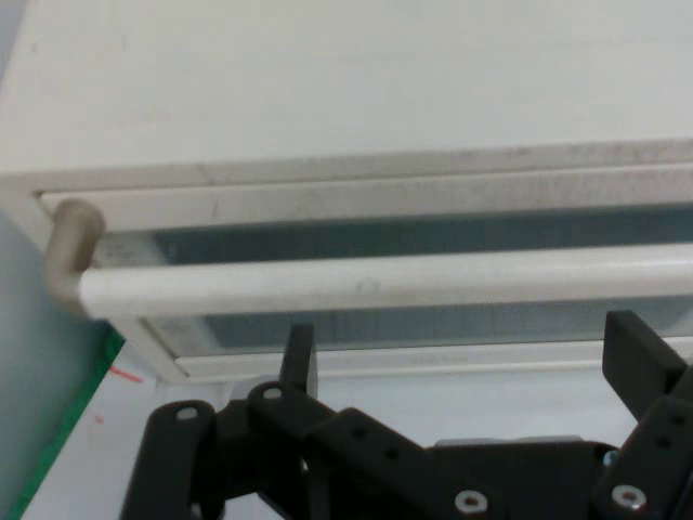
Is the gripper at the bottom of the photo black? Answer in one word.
Yes
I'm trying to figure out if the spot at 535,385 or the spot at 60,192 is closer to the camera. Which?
spot at 60,192
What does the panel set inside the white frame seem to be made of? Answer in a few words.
Glass or clear plastic
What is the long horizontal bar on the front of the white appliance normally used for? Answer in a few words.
Pulling the door open
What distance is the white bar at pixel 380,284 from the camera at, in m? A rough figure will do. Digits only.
0.30
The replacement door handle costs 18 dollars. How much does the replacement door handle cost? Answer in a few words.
18 dollars
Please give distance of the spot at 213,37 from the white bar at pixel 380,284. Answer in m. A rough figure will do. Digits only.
0.14
